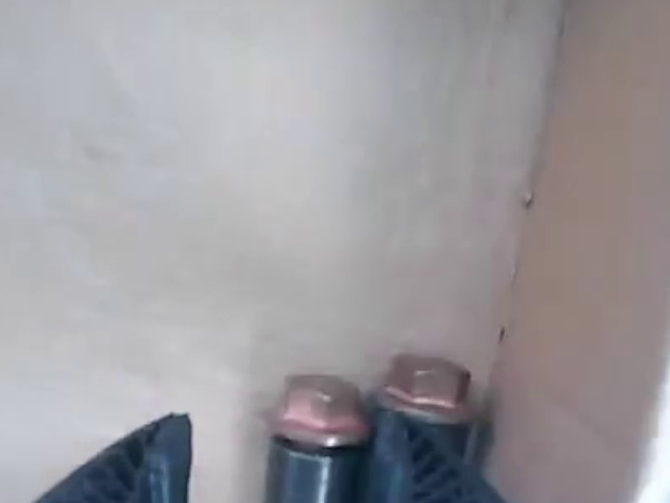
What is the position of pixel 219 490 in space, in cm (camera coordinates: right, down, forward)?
(-2.4, 5.0, 15.6)

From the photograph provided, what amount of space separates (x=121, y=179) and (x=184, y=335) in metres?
0.04

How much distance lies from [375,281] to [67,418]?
0.234ft

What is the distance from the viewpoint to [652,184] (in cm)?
10.7

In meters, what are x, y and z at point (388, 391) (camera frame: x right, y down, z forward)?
(0.011, 0.028, 0.152)

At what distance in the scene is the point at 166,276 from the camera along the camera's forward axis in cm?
15.8

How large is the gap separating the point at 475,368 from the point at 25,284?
0.10 m

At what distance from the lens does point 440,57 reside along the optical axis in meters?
0.16

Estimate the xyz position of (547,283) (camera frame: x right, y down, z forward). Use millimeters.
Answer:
(38, 6, 140)

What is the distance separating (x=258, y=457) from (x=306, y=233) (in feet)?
0.16

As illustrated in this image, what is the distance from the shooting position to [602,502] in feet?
0.34

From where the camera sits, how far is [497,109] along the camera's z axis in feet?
0.52

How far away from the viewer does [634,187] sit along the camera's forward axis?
11.3 cm

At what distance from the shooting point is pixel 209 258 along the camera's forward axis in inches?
6.25

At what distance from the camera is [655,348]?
0.10 meters

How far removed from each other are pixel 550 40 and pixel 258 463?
0.10 metres

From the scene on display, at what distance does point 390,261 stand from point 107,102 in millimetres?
68

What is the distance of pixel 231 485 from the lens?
15.7cm

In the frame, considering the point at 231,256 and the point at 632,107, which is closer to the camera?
the point at 632,107

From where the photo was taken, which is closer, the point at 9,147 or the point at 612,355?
the point at 612,355
